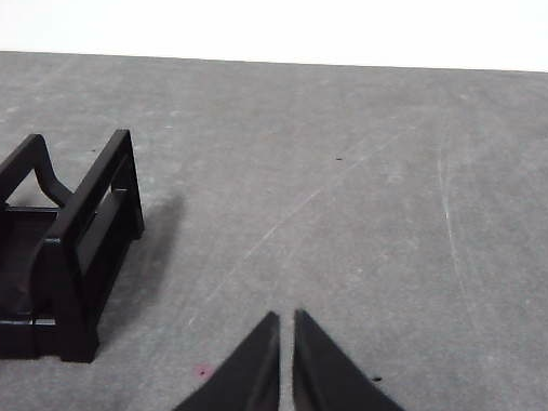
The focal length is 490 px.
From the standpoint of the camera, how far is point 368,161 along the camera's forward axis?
1.485ft

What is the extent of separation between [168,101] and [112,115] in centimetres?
6.7

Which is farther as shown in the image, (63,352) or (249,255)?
(249,255)

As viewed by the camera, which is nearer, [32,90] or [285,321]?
[285,321]

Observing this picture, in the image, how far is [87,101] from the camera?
54.9 cm

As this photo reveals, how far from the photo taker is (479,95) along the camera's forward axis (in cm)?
61.5

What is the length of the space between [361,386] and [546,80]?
73.1 centimetres

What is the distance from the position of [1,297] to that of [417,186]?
316 mm

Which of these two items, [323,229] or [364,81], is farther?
[364,81]

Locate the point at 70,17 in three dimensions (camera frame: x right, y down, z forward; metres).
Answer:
(-0.274, -0.253, 0.670)

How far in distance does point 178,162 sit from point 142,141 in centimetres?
5.8

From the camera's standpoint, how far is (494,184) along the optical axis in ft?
1.40

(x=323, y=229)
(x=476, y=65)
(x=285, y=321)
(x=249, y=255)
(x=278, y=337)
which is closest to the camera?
(x=278, y=337)

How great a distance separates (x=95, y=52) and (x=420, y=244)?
554mm

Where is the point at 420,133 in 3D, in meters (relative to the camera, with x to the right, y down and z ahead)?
(0.154, -0.076, 0.510)

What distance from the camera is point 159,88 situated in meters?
0.59

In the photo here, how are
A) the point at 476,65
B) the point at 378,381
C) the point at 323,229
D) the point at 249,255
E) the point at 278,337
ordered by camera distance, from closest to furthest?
1. the point at 278,337
2. the point at 378,381
3. the point at 249,255
4. the point at 323,229
5. the point at 476,65

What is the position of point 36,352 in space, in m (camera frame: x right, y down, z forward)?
(-0.122, 0.076, 0.254)

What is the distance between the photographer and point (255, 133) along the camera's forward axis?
0.50 meters

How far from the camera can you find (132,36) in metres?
0.68

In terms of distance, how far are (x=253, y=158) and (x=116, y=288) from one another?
19.2cm

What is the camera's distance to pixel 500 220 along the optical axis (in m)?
0.38

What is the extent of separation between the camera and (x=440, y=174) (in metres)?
0.44
